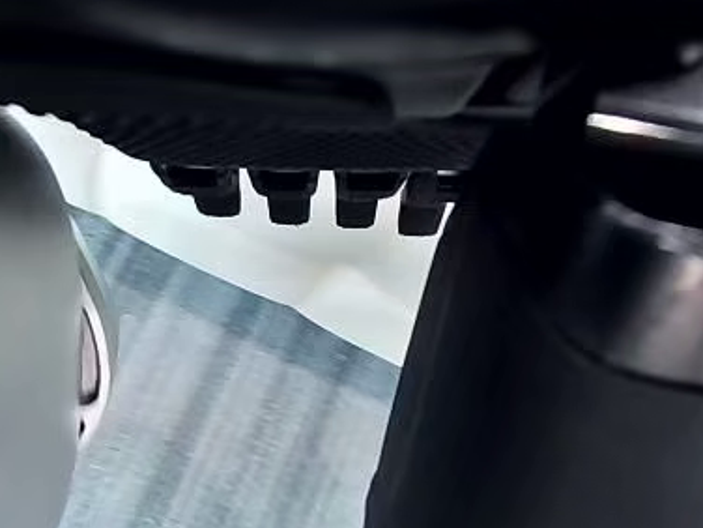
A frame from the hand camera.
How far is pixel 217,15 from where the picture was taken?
4.7 centimetres.

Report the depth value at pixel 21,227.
7.7 centimetres.

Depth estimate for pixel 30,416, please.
7.7 centimetres.

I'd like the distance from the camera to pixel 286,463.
56.2 centimetres.

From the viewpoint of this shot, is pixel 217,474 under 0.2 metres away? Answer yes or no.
No.

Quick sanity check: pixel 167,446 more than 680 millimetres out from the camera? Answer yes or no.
No.

